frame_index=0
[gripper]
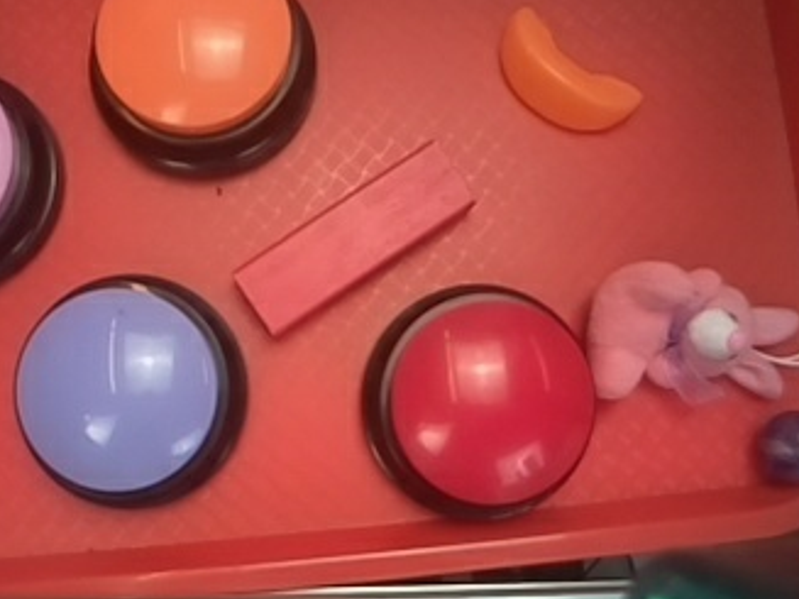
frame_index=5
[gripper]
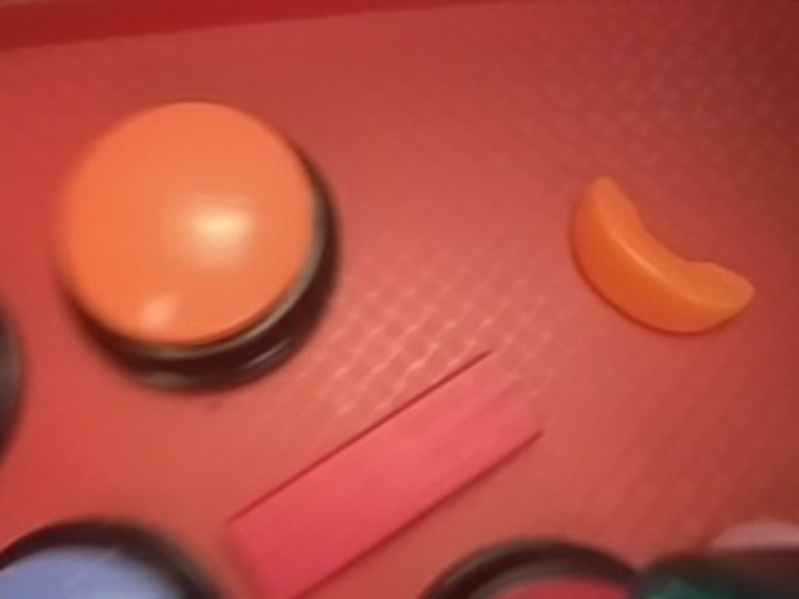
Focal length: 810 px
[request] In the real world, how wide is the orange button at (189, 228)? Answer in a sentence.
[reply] My estimate is 7.5 centimetres.
